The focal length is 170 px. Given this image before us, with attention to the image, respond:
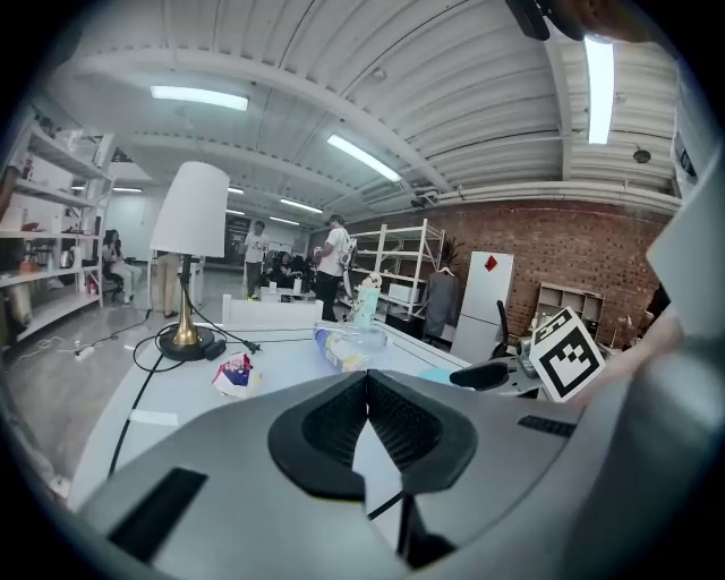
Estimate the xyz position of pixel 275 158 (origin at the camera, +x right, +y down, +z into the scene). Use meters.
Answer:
(-1.688, -2.485, 2.586)

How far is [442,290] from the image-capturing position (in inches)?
95.71

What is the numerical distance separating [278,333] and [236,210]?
602.8cm

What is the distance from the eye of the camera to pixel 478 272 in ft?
6.34

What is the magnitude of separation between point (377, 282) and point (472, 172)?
117.89 inches

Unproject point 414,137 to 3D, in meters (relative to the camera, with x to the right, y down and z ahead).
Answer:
(0.664, -2.013, 1.803)

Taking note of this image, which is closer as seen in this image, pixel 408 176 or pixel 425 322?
pixel 425 322

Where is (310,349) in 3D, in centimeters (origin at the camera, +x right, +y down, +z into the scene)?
(-14.4, 16.7, 43.6)

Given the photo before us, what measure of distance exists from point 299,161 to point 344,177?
975 millimetres

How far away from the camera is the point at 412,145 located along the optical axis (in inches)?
77.57

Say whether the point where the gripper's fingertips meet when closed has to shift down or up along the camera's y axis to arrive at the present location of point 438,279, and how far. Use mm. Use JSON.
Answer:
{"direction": "up", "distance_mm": 185}

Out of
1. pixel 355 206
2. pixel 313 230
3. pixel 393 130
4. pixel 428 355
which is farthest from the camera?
pixel 313 230

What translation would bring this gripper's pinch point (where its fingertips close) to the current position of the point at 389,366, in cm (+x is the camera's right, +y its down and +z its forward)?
(5.6, 15.1, 30.8)

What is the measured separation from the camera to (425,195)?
109.44 inches

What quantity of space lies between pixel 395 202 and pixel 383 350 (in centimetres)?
369.2

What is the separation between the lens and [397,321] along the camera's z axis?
2213mm

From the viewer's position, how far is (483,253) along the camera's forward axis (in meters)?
1.89

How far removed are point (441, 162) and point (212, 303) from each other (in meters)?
4.66

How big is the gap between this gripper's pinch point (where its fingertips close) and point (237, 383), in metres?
0.22

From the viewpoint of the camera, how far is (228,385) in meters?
0.18

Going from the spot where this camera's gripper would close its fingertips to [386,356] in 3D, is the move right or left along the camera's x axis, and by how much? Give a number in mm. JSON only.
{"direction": "right", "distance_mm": 57}

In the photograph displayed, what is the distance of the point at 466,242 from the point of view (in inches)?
103.51

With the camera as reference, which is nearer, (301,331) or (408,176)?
(301,331)

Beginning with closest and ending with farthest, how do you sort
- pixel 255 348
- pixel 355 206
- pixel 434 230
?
pixel 255 348, pixel 434 230, pixel 355 206

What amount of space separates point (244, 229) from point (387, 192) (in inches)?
182.75

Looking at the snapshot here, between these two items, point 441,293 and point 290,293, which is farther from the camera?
point 290,293

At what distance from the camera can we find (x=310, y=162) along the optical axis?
2750 millimetres
